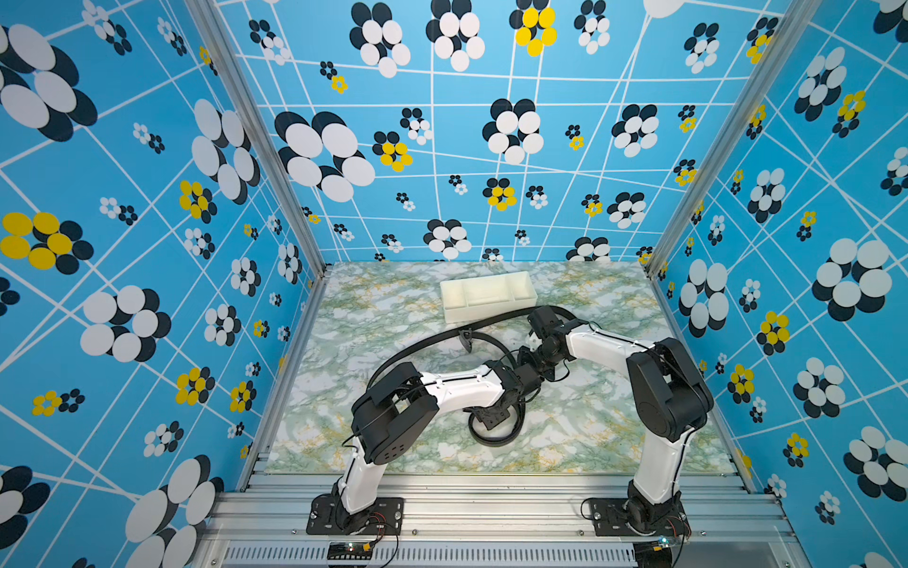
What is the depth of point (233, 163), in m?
0.818
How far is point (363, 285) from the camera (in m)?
1.184
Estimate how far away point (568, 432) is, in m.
0.871
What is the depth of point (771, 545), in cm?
72.1
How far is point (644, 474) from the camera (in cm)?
63.1
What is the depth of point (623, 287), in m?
1.179
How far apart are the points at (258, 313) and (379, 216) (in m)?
0.449
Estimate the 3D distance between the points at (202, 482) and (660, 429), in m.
0.892
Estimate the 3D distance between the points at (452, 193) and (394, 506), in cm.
82.9
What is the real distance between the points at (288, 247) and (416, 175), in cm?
45.4
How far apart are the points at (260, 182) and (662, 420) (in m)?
1.053
